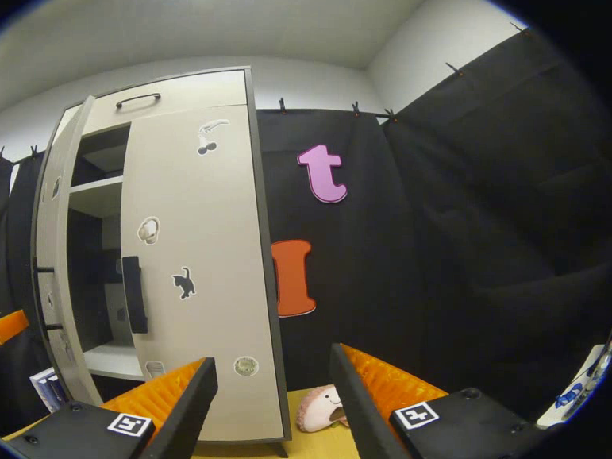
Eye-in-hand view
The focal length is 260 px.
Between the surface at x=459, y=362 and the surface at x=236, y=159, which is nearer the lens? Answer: surface at x=236, y=159
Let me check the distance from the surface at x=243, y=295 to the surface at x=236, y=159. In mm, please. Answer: 283
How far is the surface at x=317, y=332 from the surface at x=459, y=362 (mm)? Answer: 667
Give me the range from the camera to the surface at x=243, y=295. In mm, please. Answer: 395
